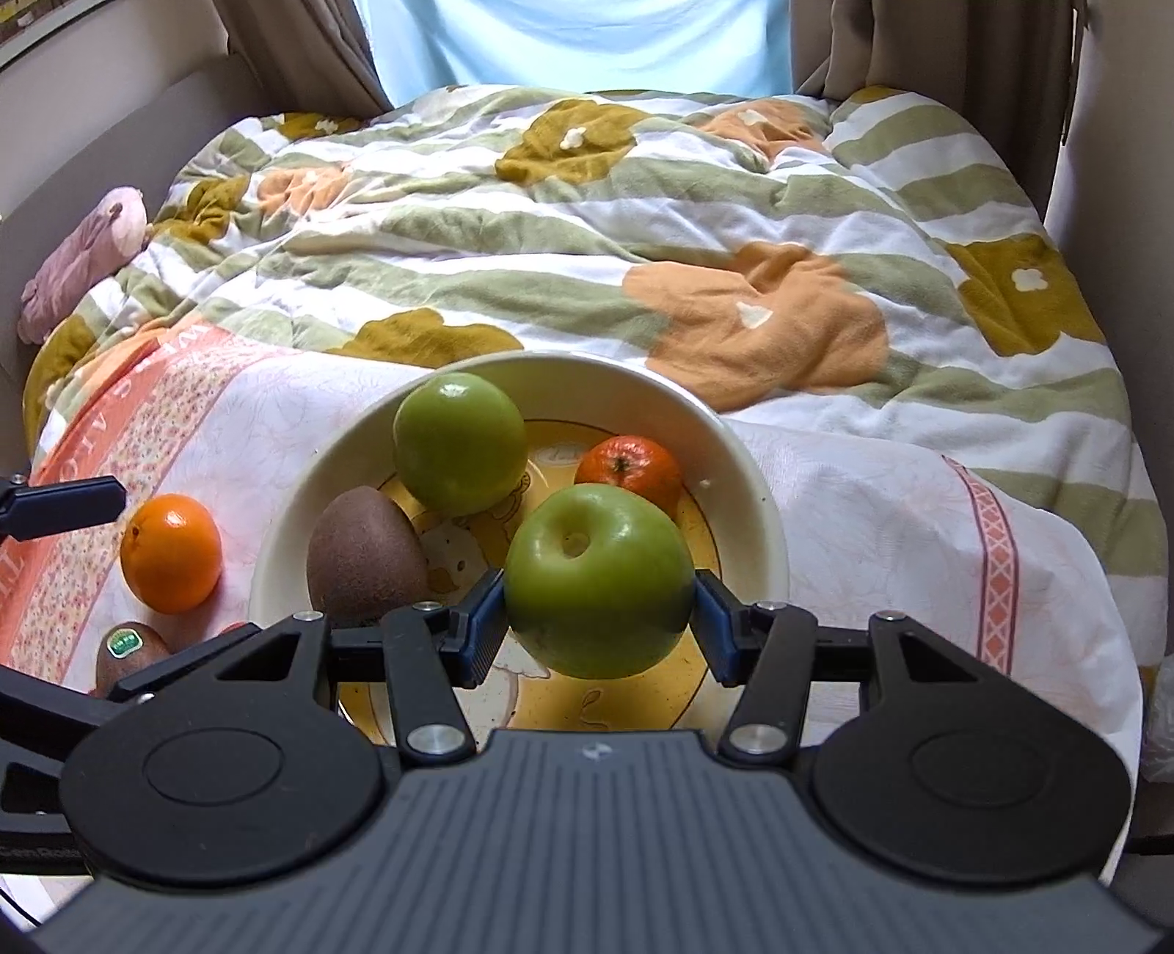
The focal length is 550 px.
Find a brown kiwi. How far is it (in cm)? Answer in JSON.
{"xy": [364, 562], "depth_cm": 17.8}
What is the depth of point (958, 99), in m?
0.706
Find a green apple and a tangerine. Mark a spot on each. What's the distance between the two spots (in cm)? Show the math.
Green apple: pixel (459, 445), depth ≈ 19.7 cm
Tangerine: pixel (632, 467), depth ≈ 19.3 cm
Difference in the image plane ≈ 6.3 cm
Depth difference = 19.7 - 19.3 = 0.4 cm
Straight-line distance = √(difference in the image plane² + depth difference²) = √(6.3² + 0.4²) = 6.3 cm
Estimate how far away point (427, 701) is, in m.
0.067
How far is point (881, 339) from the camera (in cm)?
48.0
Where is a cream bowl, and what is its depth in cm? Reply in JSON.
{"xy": [764, 500], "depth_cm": 17.9}
